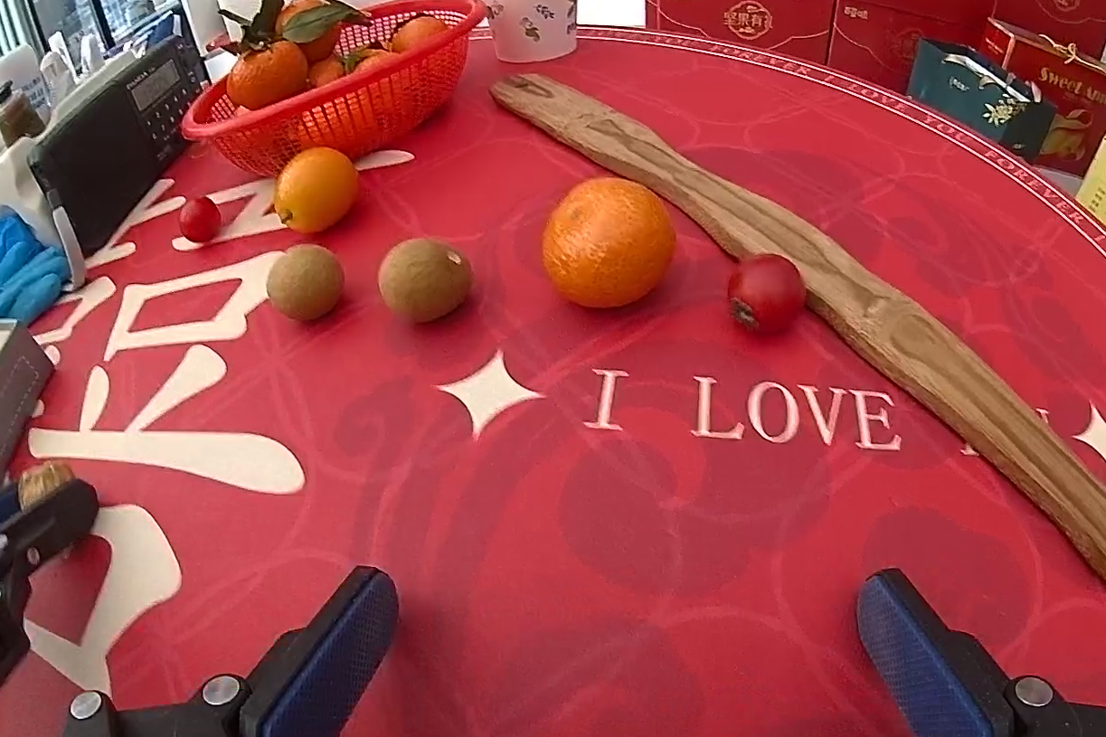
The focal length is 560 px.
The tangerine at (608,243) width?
3.5 centimeters
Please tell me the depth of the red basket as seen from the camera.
19.4 centimeters
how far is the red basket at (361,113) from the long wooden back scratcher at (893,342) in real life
22.2 centimeters
